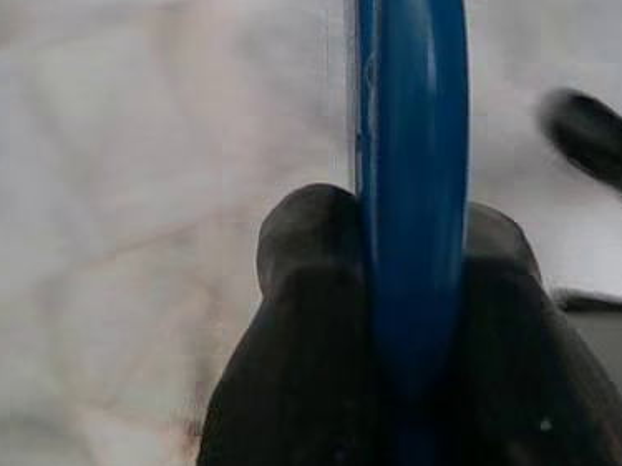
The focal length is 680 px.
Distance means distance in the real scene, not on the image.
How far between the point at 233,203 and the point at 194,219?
0.048 metres

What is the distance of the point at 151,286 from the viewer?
0.778m

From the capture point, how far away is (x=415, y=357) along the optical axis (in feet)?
0.211

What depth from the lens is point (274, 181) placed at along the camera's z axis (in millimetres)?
771

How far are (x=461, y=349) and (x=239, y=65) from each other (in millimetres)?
760

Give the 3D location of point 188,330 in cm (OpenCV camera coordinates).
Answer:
(-13.6, 10.8, 76.4)

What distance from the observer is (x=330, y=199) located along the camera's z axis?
0.280ft

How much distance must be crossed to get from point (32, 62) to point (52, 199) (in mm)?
170

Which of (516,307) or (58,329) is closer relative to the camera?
(516,307)

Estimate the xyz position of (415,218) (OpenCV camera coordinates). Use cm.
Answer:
(1.0, -0.1, 6.2)

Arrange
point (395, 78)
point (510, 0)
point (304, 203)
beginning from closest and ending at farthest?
point (395, 78) < point (304, 203) < point (510, 0)

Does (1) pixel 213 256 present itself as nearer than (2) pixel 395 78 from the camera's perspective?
No

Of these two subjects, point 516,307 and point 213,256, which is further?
point 213,256

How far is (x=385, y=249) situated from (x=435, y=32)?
0.069 feet

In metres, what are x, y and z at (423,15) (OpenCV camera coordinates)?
(0.011, -0.020, 0.062)

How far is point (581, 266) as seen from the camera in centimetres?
70.3

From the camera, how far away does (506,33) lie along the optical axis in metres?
0.747

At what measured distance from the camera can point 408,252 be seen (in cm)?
6.3

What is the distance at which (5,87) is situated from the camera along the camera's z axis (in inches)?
32.15

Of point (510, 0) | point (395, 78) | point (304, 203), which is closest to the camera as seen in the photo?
point (395, 78)

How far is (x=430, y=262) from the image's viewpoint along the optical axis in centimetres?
6.3

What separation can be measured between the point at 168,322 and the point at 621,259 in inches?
19.50

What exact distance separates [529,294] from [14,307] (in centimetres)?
82.7
